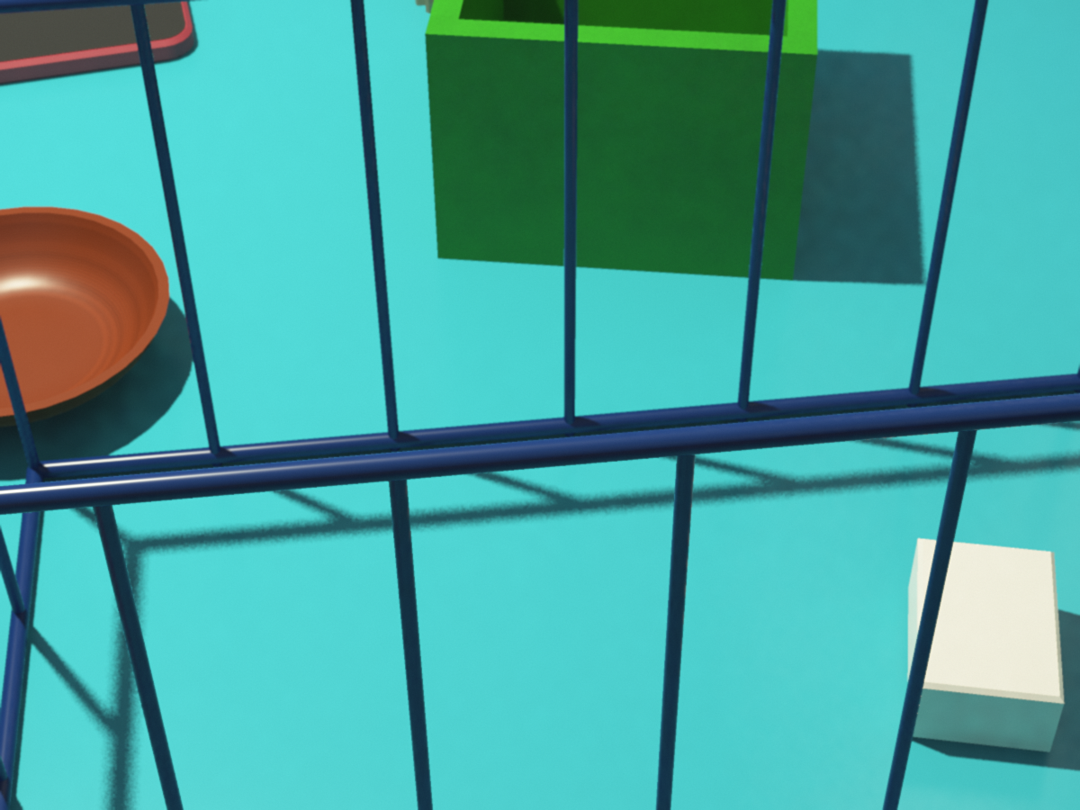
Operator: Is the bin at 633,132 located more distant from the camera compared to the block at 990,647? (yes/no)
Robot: Yes
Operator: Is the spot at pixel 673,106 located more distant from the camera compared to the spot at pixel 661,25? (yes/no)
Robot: No
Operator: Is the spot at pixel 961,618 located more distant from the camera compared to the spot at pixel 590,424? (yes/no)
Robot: No
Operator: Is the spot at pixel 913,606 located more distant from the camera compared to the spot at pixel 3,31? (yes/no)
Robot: No
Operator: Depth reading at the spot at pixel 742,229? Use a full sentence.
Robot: The z-distance from the camera to the spot at pixel 742,229 is 21.6 inches.
